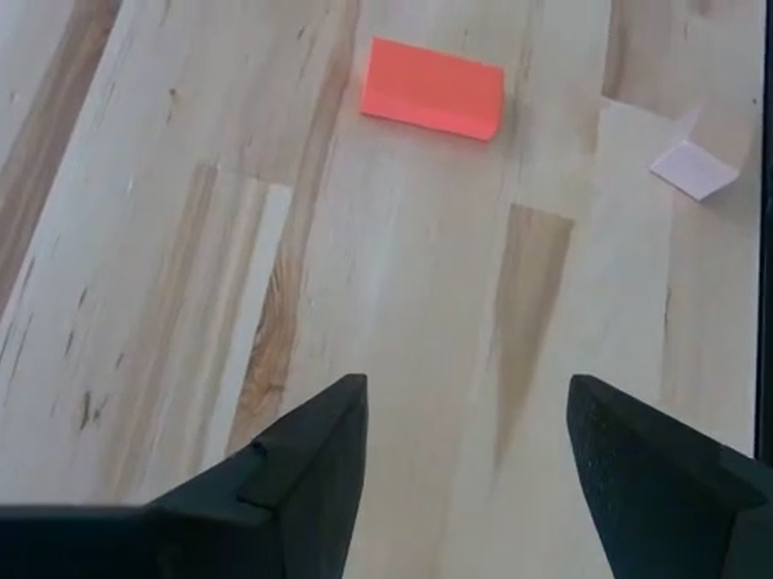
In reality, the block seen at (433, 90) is 3.3 cm wide.
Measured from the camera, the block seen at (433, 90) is 23.6 cm away.
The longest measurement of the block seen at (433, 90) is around 6.0 cm.
